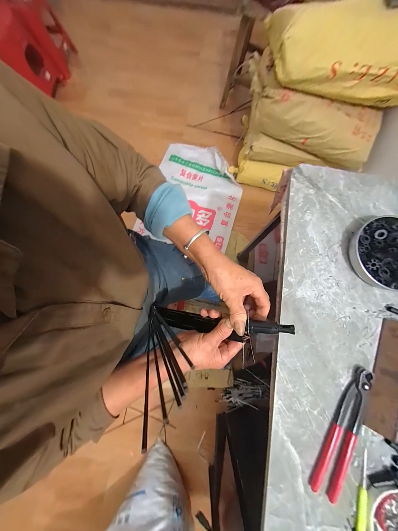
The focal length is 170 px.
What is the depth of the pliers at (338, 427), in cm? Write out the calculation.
Opposite edges: (360, 365), (317, 492)
Actual span across the line of sight ≈ 21.3 cm
Span in the image = sqrt((360 - 317)^2 + (492 - 365)^2) = 134 px
Distance from the camera = focal length * actual span / span in the image = 170 * 21.3 / 134 = 27.0 cm
